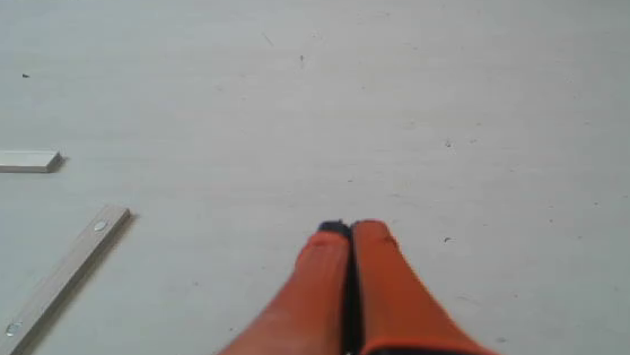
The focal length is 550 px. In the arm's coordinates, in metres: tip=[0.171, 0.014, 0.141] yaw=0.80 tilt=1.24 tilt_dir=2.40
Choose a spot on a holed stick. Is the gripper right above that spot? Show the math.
Holed stick: at (62, 283)
Where the gripper would land: below the picture
Offset right in the picture ≈ -0.185 m
Offset up in the picture ≈ 0.120 m
Picture right, in the arm's axes = (cos(yaw), sin(yaw)) = (cos(0.80), sin(0.80)) = (0.697, 0.717)
Picture up, in the arm's axes = (-sin(yaw), cos(yaw)) = (-0.717, 0.697)
Move = offset right * picture right + offset up * picture up = -0.185 * (0.697, 0.717) + 0.120 * (-0.717, 0.697) = (-0.215, -0.049) m
Goal = tip + move = (0.171, 0.014) + (-0.215, -0.049) = (-0.044, -0.035) m
Distance to move = sqrt((-0.215)^2 + (-0.049)^2) = 0.221 m
Lined up (within 0.02 m)? 0.221 >= 0.02, so no
